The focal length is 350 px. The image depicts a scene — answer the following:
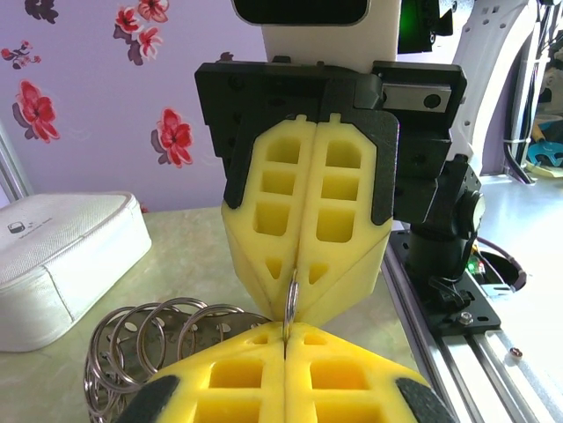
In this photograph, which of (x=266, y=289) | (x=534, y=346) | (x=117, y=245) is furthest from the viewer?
(x=117, y=245)

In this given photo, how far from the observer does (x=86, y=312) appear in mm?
445

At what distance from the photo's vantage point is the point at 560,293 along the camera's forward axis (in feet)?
1.254

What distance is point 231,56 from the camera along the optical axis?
2.072 feet

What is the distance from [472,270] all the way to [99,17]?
2.394 feet

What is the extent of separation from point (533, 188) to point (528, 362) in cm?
42.3

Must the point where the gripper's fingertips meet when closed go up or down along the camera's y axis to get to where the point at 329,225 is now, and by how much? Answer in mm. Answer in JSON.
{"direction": "up", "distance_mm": 26}

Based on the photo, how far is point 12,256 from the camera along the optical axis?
15.90 inches

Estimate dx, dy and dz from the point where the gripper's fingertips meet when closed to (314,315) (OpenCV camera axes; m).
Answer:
(0.008, -0.001, -0.001)

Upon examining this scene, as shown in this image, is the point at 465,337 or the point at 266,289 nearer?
the point at 266,289

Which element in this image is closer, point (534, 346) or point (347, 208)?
point (347, 208)

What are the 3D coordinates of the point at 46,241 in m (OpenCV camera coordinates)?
(-0.296, 0.039, 0.431)

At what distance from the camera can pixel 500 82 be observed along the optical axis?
34.6 centimetres

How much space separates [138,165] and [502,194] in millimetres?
709

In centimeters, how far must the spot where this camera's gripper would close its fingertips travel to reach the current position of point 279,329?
1.0

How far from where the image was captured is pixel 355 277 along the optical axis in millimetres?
98

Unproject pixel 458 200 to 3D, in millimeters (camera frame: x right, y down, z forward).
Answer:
(175, -11, 340)

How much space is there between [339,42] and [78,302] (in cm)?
44.7

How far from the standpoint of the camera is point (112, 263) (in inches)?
19.18

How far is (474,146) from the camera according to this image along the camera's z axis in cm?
34.3

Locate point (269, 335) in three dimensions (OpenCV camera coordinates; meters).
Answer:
(-0.003, 0.030, 0.082)

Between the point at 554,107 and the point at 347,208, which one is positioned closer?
the point at 347,208

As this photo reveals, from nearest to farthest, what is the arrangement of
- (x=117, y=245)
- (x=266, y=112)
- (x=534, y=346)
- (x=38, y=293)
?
(x=266, y=112) < (x=534, y=346) < (x=38, y=293) < (x=117, y=245)

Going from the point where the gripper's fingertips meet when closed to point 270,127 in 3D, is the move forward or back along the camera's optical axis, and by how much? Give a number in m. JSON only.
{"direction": "forward", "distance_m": 0.020}

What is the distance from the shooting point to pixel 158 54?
2.080 ft

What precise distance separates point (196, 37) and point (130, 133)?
233mm

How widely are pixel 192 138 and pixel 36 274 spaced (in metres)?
0.397
